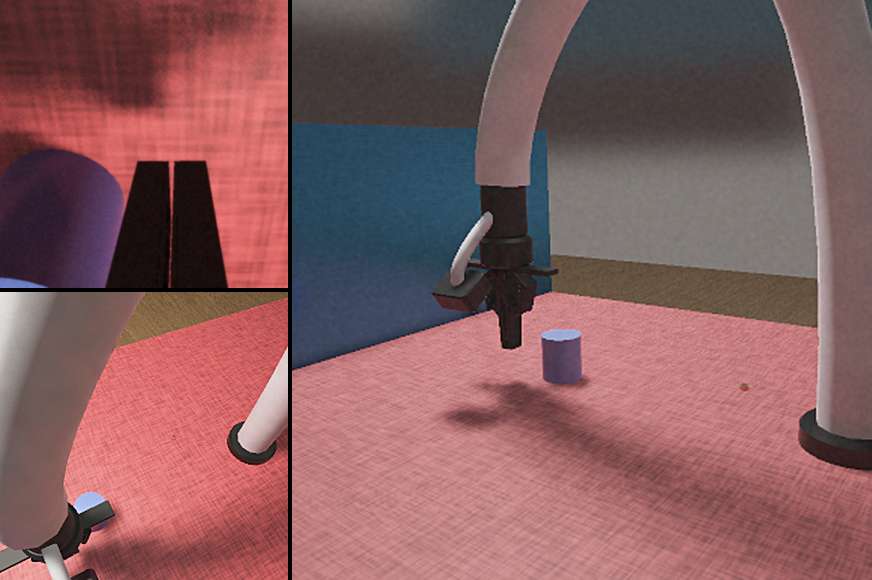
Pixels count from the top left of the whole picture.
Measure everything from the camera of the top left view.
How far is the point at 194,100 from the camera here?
12.3 cm

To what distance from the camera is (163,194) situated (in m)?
0.077

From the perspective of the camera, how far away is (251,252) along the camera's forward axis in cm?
16.2

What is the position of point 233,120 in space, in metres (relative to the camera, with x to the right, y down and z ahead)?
(0.029, -0.008, 0.126)

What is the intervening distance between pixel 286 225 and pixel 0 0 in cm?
12.6

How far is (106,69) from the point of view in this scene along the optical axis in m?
0.120

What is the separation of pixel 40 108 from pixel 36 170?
0.066 ft

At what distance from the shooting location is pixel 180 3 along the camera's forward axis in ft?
0.351

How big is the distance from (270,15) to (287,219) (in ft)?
0.266

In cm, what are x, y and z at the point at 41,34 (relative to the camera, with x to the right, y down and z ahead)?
(-2.9, -3.2, 11.6)

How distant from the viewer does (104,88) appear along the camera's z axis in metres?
0.124

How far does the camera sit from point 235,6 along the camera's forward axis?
10.6 centimetres

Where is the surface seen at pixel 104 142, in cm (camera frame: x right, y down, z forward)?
(-1.3, 0.0, 13.5)

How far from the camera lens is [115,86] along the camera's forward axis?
4.84 inches

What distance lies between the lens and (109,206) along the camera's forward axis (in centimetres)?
13.2
